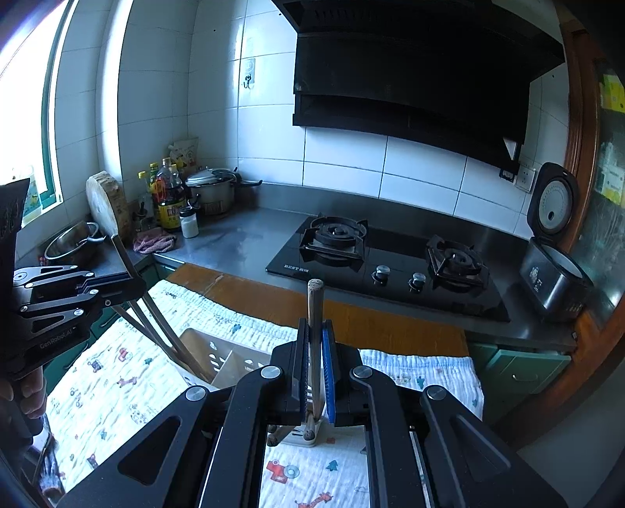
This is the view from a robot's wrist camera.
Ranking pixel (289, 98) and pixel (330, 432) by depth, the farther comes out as pixel (289, 98).
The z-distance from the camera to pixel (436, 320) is 53.7 centimeters.
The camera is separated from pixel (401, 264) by 74.0 centimeters.
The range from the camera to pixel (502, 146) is 60.2 centimeters.
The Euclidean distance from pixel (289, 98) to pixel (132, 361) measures 102.2 centimeters.
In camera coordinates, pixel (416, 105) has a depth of 62.1 centimeters.
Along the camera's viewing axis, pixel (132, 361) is 35.3 centimeters out.
